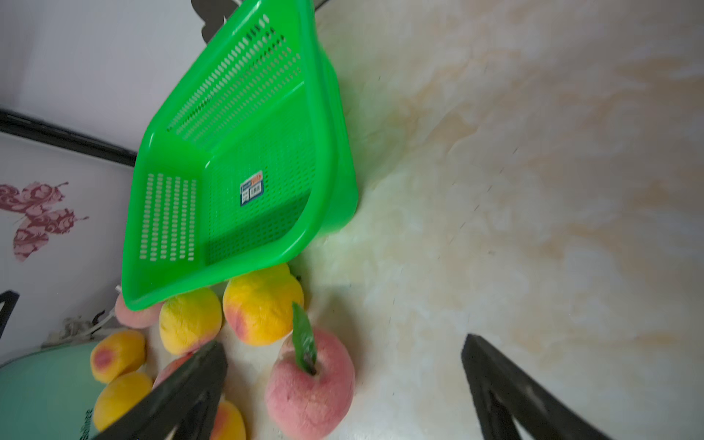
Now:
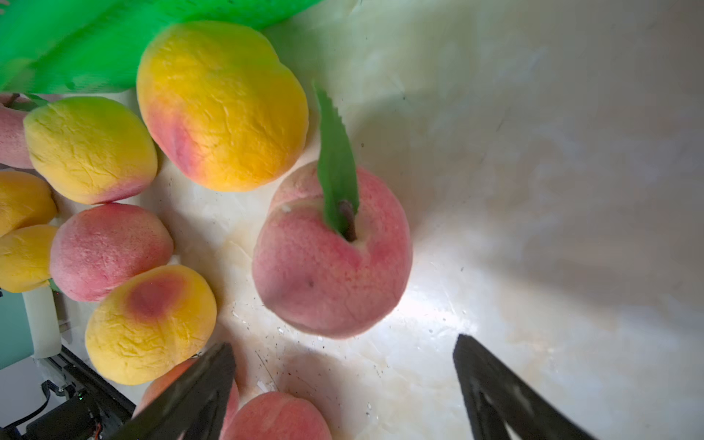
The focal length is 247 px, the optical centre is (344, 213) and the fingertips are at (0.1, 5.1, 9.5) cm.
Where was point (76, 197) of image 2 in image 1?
[174, 351]
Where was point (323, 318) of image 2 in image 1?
[294, 421]
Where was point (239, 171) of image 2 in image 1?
[264, 335]
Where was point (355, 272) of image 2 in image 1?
[310, 392]
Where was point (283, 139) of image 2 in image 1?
[287, 316]
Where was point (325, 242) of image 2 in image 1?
[296, 375]
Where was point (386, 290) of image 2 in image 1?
[329, 404]
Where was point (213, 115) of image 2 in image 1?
[254, 310]
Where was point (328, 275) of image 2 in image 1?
[296, 393]
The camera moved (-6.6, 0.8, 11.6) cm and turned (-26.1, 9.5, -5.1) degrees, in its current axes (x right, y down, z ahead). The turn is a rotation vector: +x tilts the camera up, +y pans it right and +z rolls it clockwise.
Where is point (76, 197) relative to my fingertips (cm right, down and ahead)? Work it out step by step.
Match in image 1: (174, 351)
Lens distortion: small
Corrected for the turn = (174, 351) rotated by (26.1, -9.5, 5.1) degrees = (126, 218)
Disparity in x = 126 − 76 = 50 px
Pixels from centre = 126 − 344 = -218 px
Depth = (focal length × move right − pixels from centre × move ahead) ÷ disparity = (247 × (-6.6) − (-218) × 11.6) ÷ 50 = (-1630.2 − (-2528.8)) ÷ 50 = 898.6 ÷ 50 = 18.0 cm
Right of the camera = (x − centre x) × depth ÷ focal length = (76 − 344) × 18.0 ÷ 247 = -19.5 cm
Down from the camera = (y − centre y) × depth ÷ focal length = (197 − 213) × 18.0 ÷ 247 = -1.2 cm
From the fingertips = (right, down, depth) − fingertips = (-19.5, -1.2, 18.0) − (0.1, 5.1, 9.5) = (-19.6, -6.3, 8.5) cm
Is that point where the fingertips would close? no
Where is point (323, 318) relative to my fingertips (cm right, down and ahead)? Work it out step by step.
Match in image 1: (294, 421)
Lens distortion: small
Corrected for the turn = (294, 421) rotated by (26.1, -9.5, 5.1) degrees = (254, 274)
Disparity in x = 254 − 323 = -69 px
Pixels from centre = 254 − 344 = -90 px
Depth = (focal length × move right − pixels from centre × move ahead) ÷ disparity = (247 × (-6.6) − (-90) × 11.6) ÷ (-69) = (-1630.2 − (-1044)) ÷ (-69) = -586.2 ÷ (-69) = 8.5 cm
Right of the camera ≈ -0.7 cm
Down from the camera ≈ 3.4 cm
From the fingertips = (right, down, depth) − fingertips = (-0.7, 3.4, 8.5) − (0.1, 5.1, 9.5) = (-0.8, -1.7, -1.0) cm
Is that point where the fingertips would close? no
